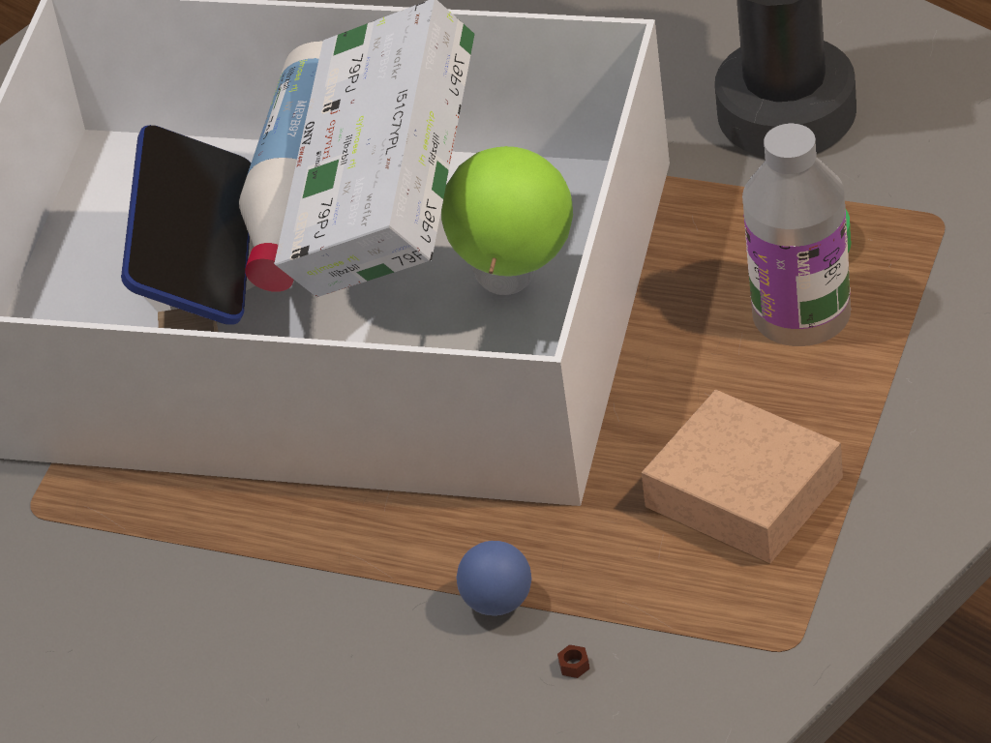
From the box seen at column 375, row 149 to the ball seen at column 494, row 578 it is 0.27 m.
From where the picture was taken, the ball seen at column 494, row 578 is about 2.00 m away.
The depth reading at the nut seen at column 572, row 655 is 1.99 m.
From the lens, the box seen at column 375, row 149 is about 2.09 m away.
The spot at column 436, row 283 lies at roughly 2.22 m from the camera.
